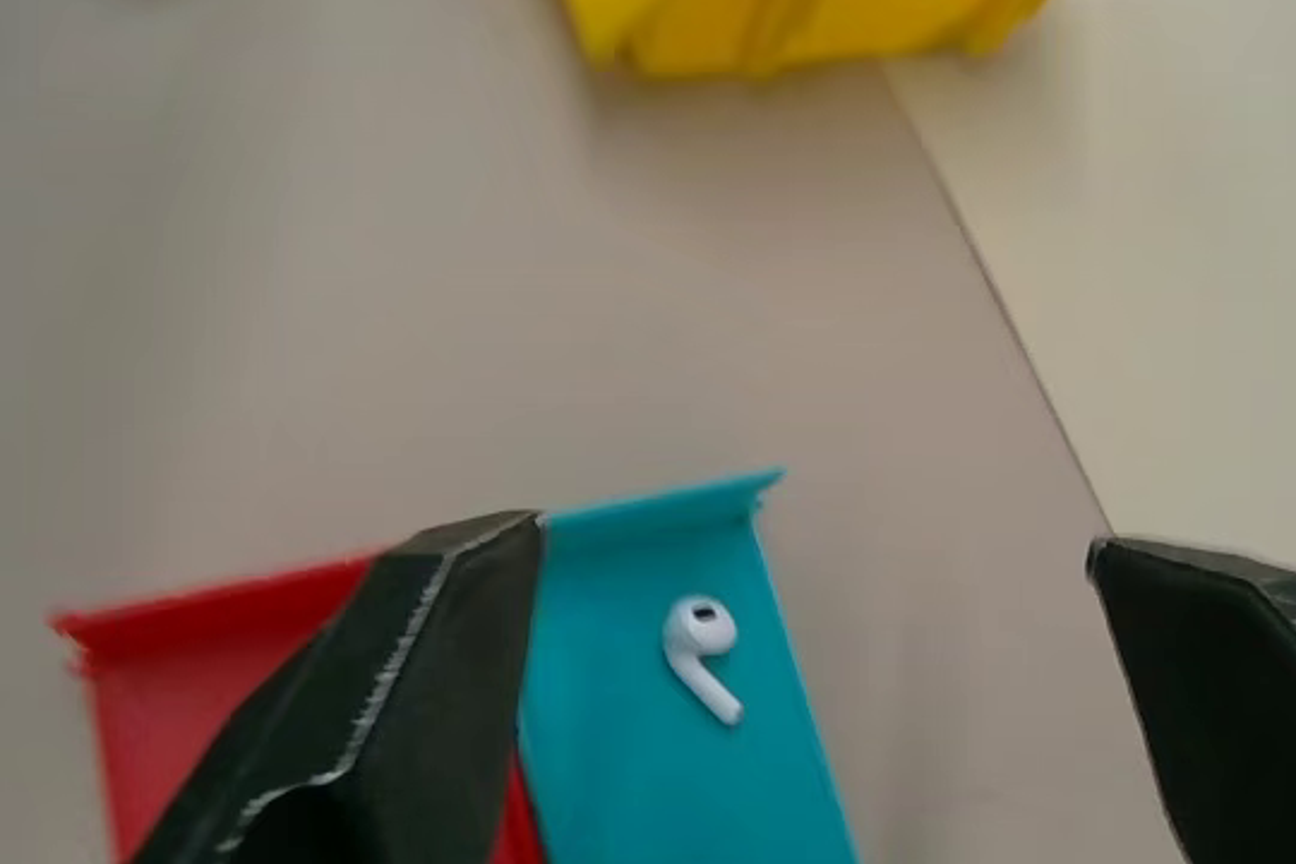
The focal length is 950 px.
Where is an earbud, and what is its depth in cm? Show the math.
Location: (702, 627)
Edge pixels: (696, 597), (705, 707)
Size in pixels = √((705 - 696)² + (707 - 597)²) = 110 px
Real size ≈ 2.3 cm
Depth = focal length · real size / size in pixels = 950 · 2.3 / 110 = 19.9 cm
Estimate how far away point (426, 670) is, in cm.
6.7
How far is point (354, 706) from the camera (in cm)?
6.2
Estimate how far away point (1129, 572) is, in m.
0.094
